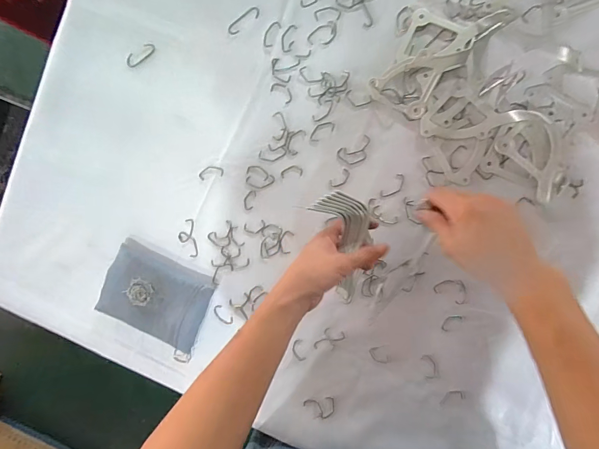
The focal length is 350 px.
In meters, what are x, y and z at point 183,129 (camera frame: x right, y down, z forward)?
(-0.184, -0.151, 0.550)

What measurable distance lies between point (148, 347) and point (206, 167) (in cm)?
30.9

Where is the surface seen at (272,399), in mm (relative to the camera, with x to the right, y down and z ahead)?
(-42, 273, 539)

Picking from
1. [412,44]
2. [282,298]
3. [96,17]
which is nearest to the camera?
[282,298]

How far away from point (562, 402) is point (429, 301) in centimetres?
24.1

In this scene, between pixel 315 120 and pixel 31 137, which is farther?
pixel 31 137

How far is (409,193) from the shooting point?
0.504 meters

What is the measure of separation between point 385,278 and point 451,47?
34.0cm

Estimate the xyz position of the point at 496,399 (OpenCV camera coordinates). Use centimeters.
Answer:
(28.2, 25.0, 49.6)

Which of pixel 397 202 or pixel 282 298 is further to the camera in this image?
pixel 397 202

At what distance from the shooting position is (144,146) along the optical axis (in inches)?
21.86

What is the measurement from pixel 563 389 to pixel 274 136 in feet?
1.440

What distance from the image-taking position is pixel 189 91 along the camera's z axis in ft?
1.798

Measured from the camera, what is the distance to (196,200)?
1.785ft

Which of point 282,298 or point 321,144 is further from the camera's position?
point 321,144

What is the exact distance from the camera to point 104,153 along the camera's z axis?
56.2 cm

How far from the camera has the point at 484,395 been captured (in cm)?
49.8

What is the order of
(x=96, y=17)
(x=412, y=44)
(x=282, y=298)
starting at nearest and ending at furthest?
(x=282, y=298) → (x=412, y=44) → (x=96, y=17)

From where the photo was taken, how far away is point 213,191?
541mm

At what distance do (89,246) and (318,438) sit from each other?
476mm

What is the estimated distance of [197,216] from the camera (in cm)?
54.6

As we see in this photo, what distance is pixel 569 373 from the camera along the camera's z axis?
0.261 m

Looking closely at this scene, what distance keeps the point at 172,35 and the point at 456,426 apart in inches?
28.83
